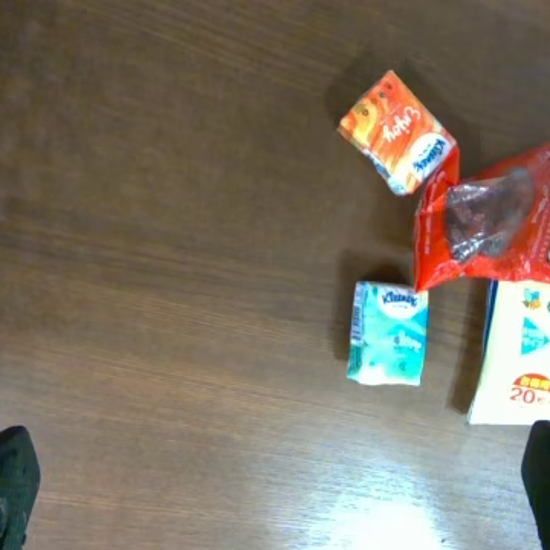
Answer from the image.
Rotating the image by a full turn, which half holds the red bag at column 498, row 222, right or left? Right
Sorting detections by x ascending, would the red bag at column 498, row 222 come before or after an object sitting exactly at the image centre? After
